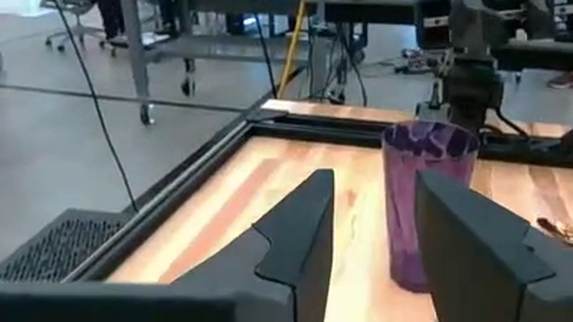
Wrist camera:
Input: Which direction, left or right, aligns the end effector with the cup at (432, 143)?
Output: right
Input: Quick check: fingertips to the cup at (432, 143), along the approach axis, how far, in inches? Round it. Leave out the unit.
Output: 13
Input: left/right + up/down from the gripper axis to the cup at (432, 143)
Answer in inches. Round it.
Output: 3 to the right; 5 down
